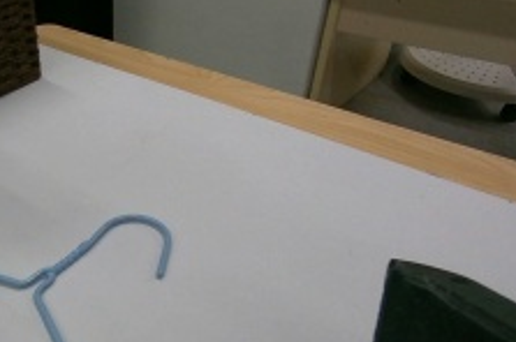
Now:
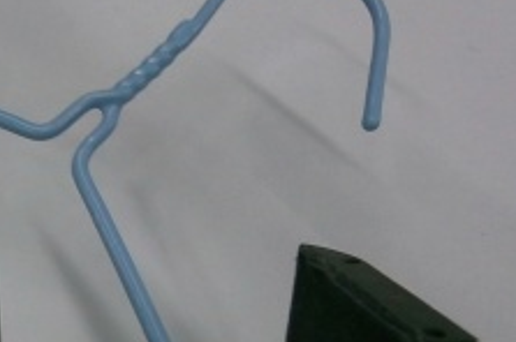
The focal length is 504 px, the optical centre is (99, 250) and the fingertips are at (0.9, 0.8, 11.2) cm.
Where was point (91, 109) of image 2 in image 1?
[43, 274]
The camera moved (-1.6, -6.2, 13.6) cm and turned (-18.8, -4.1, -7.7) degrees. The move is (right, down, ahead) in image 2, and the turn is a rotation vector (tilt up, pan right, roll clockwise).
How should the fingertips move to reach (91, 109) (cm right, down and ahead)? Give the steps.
Same point in image 1: (43, 274)
Lens distortion: small
Corrected for the turn = (43, 274) rotated by (18.8, 4.1, 7.7) degrees = (87, 100)
Disparity in y = 100 − 109 = -9 px, too small to triangulate
Depth by eye ≈ 17.8 cm
Right of the camera = (x − centre x) × depth ÷ focal length = (91 − 99) × 17.8 ÷ 504 = -0.3 cm
Down from the camera = (y − centre y) × depth ÷ focal length = (109 − 250) × 17.8 ÷ 504 = -5.0 cm
From the fingertips = (right, down, depth) − fingertips = (-0.3, -5.0, 17.8) − (0.9, 0.8, 11.2) = (-1.2, -5.8, 6.6) cm
Between the fingers? no
